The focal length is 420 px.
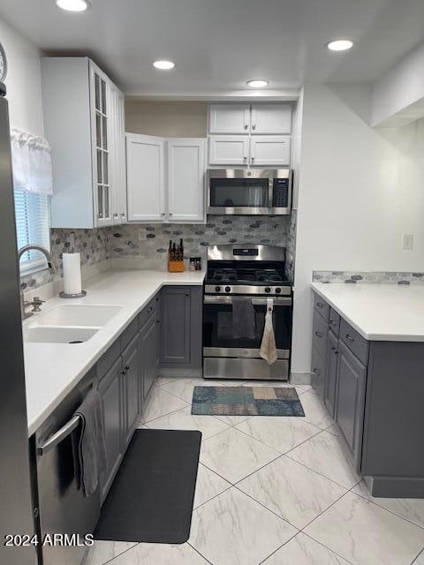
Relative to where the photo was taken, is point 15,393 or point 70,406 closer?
point 15,393

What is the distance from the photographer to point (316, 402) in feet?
10.8

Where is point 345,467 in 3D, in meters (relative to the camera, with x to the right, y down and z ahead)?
(0.78, 1.08, 2.45)

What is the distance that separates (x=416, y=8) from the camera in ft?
6.44

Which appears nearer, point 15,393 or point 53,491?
point 15,393

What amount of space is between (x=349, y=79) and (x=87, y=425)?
294 cm

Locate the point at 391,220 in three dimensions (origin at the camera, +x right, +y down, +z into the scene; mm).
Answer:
(1431, -496, 3352)

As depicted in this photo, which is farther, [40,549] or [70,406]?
[70,406]

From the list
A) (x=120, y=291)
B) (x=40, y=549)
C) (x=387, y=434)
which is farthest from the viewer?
(x=120, y=291)

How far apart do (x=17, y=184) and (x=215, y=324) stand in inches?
75.8

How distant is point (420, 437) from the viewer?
2137 millimetres

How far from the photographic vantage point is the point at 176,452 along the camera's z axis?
259 centimetres

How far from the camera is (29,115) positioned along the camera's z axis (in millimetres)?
2461

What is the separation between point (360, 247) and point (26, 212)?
248 cm

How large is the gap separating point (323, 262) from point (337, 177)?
2.25 ft

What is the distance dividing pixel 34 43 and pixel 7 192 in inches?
83.1

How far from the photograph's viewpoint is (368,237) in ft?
11.1

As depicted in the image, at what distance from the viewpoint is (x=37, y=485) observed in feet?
4.06

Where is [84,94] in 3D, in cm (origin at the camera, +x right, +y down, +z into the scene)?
(-80, -117, 262)

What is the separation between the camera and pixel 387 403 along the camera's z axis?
84.3 inches

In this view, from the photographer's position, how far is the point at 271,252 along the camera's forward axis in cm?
405

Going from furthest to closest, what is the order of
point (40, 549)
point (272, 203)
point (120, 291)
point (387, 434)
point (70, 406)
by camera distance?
point (272, 203) → point (120, 291) → point (387, 434) → point (70, 406) → point (40, 549)

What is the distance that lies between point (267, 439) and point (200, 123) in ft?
9.21
